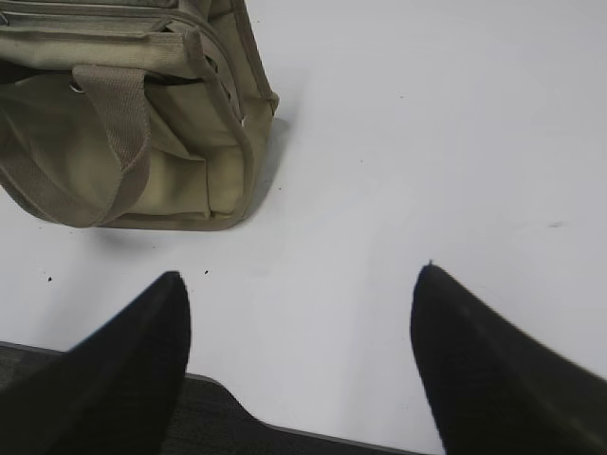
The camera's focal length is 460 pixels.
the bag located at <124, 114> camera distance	30.7 cm.
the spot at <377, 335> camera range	34.3 cm.
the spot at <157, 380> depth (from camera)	9.8 cm.
